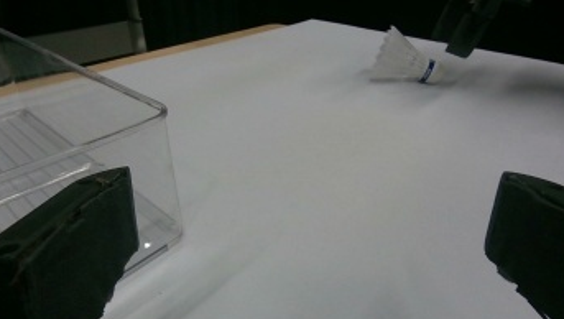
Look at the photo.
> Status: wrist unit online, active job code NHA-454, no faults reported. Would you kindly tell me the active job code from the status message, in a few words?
Job code NHA-454.
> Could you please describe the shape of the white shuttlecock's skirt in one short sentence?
It is cone-shaped, flaring out from the base.
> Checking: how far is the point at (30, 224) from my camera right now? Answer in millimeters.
About 62 mm.
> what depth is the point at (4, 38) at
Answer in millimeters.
About 288 mm.
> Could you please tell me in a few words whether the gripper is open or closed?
It is open.
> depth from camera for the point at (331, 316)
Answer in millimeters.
About 163 mm.
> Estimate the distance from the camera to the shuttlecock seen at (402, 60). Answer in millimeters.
About 416 mm.
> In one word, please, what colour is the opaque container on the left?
Transparent
